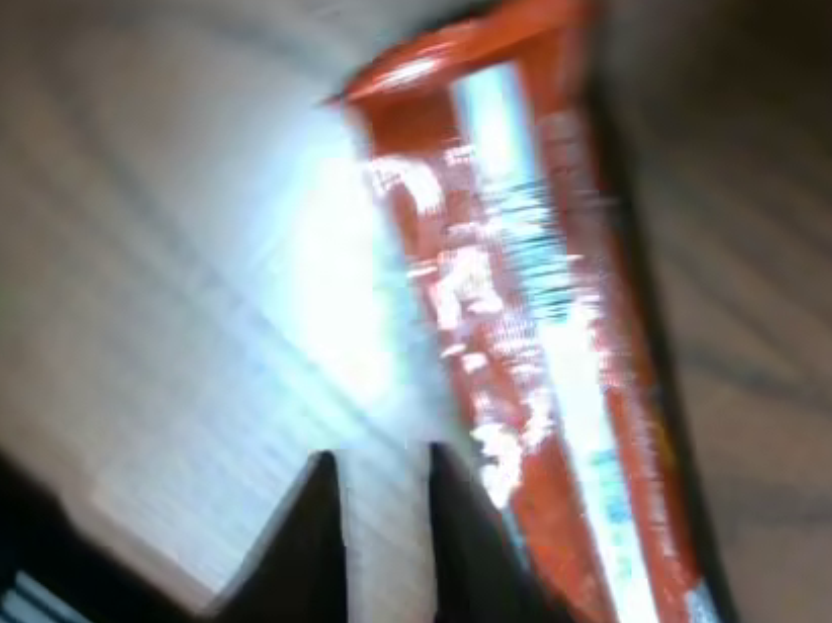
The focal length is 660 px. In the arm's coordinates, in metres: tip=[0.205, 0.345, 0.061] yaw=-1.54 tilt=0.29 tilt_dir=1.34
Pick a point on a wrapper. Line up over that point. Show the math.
Wrapper: at (464, 102)
Where the gripper would land: (449, 311)
Offset right in the image ≈ 0.002 m
Offset up in the image ≈ 0.049 m
Image right, in the arm's axes = (cos(yaw), sin(yaw)) = (cos(-1.54), sin(-1.54)) = (0.031, -1.000)
Image up, in the arm's axes = (-sin(yaw), cos(yaw)) = (1.000, 0.031)
Move = offset right * image right + offset up * image up = 0.002 * (0.031, -1.000) + 0.049 * (1.000, 0.031) = (0.049, 0.000) m
New position = tip + move = (0.205, 0.345) + (0.049, 0.000) = (0.254, 0.345) m
Distance to move = sqrt(0.049^2 + 0.000^2) = 0.049 m
Lined up before moving (within 0.02 m)? 0.049 >= 0.02, so no
